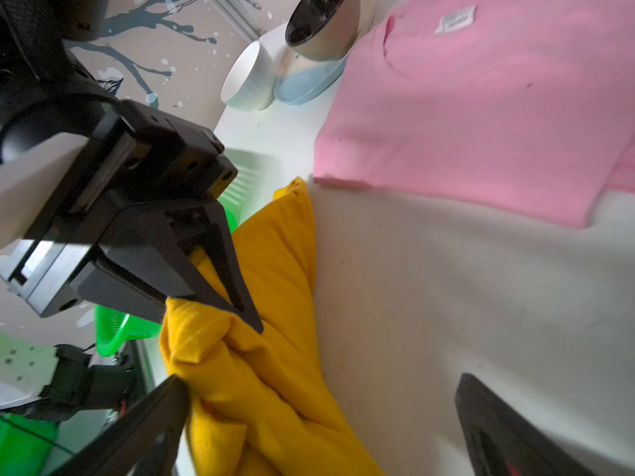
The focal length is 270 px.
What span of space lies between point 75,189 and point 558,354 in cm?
23.5

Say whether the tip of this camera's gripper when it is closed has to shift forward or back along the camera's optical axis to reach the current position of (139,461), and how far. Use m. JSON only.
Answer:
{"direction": "back", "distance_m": 0.022}

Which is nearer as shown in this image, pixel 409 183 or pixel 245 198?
pixel 409 183

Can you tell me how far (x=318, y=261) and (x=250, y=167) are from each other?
25.1 centimetres

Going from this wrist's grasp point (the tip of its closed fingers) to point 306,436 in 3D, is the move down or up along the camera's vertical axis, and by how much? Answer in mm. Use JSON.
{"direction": "down", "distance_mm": 19}

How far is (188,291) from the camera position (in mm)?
111

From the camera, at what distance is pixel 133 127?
3.86 inches

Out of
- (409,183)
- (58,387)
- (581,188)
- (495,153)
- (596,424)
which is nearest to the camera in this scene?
(596,424)

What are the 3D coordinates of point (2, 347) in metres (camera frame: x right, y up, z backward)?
(-0.398, -0.129, -0.340)

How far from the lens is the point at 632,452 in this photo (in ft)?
0.384

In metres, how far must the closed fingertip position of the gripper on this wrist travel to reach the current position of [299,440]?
0.020

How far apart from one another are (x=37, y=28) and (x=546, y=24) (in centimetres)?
31.2

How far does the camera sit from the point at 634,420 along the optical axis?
11.9 centimetres

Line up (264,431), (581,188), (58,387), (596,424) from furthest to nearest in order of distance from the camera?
(58,387) > (581,188) > (596,424) > (264,431)

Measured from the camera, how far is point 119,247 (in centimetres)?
10.4

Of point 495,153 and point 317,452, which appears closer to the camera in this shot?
point 317,452

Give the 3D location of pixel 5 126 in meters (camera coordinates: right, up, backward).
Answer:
(-0.127, 0.042, -0.109)

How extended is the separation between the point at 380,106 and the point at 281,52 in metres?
0.341

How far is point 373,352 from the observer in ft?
0.678

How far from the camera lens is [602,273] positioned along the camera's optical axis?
0.460ft

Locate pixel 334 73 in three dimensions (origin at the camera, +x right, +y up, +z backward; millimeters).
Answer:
(24, 217, -377)

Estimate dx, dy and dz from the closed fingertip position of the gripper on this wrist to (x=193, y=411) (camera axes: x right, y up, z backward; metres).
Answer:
(-0.042, -0.004, 0.006)

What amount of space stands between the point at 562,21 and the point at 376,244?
8.08 inches

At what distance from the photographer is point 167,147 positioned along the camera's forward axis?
116 millimetres

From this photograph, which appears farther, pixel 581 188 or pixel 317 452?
pixel 581 188

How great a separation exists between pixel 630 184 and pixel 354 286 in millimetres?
179

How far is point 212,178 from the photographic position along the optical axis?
141mm
